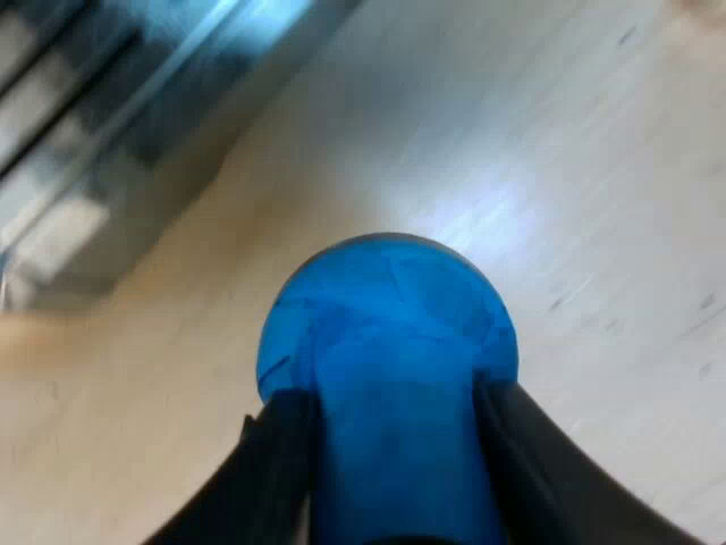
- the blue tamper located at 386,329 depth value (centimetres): 11.2
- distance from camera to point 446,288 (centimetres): 12.1
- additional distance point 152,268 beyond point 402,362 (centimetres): 15.5
